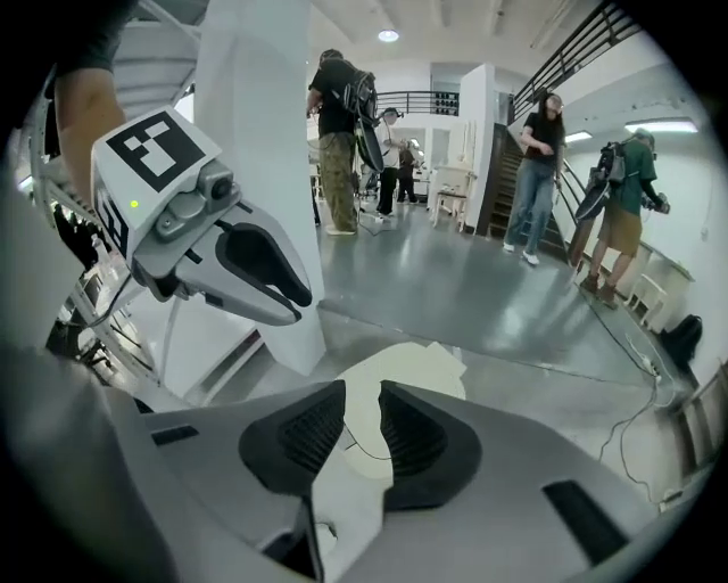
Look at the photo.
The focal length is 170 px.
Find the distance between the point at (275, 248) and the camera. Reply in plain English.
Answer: Estimated at 0.146 m.
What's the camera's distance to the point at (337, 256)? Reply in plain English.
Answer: Approximately 1.149 m.
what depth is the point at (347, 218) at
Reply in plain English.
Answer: Somewhere near 1.463 m.
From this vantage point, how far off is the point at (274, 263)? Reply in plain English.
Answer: Around 0.152 m.
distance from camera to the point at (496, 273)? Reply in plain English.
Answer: It's about 1.023 m away.
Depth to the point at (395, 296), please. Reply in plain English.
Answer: I'd say 0.793 m.
